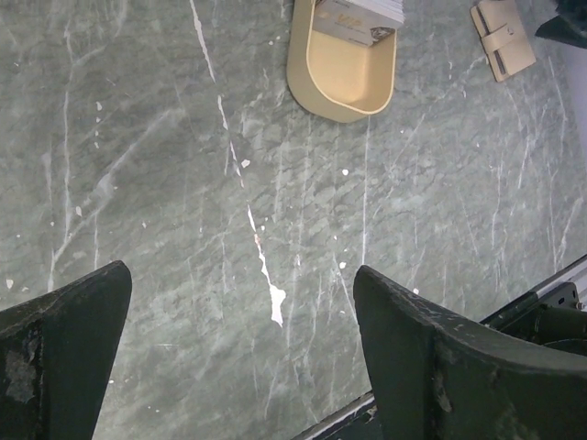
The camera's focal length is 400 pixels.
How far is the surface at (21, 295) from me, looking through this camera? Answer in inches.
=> 10.1 inches
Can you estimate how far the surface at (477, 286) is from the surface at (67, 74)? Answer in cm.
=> 50.0 centimetres
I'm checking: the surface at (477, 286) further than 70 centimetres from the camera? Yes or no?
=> no
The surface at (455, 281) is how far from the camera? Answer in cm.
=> 49.3 centimetres
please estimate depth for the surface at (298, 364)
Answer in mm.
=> 371 millimetres
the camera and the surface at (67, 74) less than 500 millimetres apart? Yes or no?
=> yes
